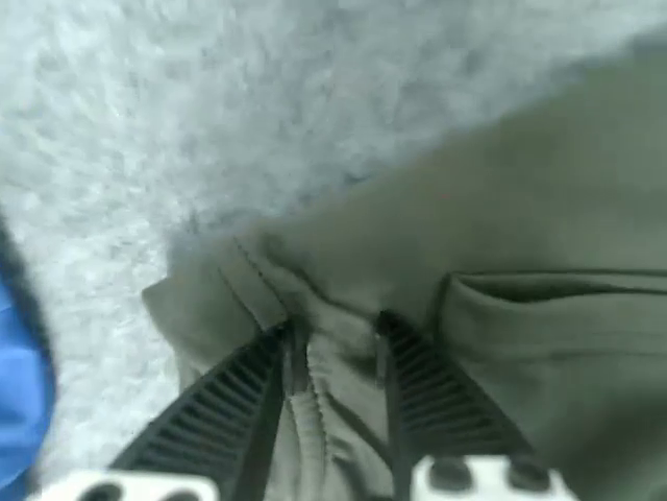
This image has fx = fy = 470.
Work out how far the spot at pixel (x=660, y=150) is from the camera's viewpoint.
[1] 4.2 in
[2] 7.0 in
1
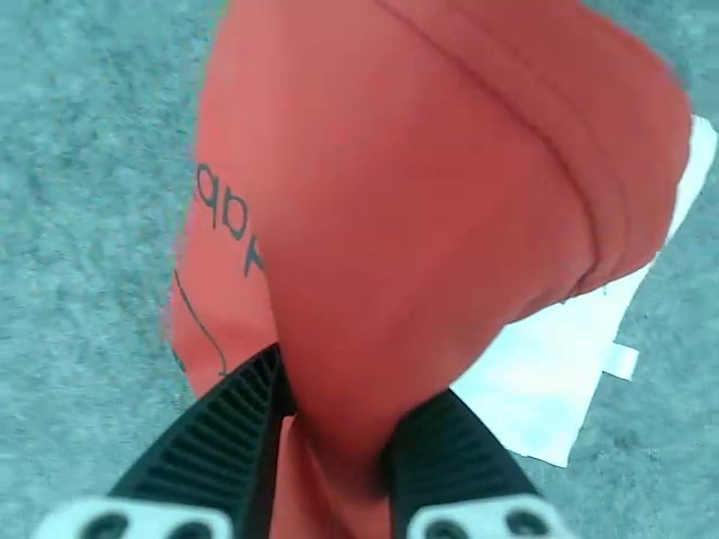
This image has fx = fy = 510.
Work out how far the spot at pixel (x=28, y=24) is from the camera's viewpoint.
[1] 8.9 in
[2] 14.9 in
1
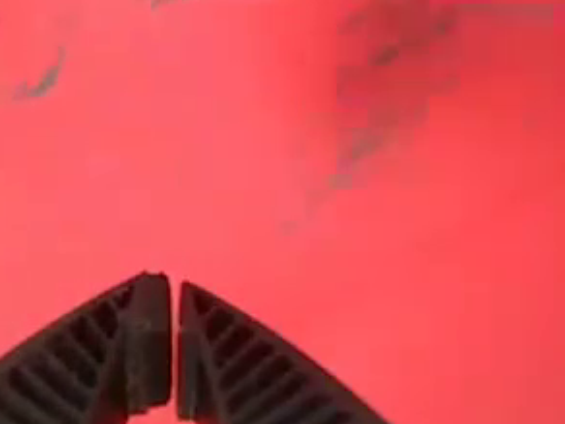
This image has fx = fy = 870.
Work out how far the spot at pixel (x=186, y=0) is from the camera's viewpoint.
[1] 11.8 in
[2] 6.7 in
2
